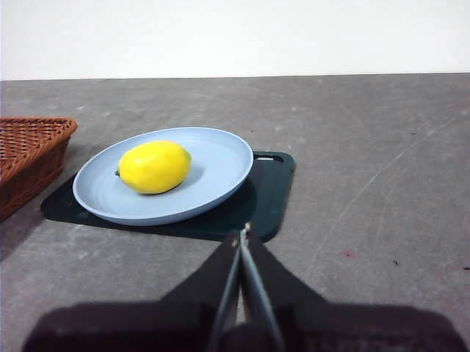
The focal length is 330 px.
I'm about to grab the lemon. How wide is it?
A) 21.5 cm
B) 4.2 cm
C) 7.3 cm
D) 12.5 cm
C
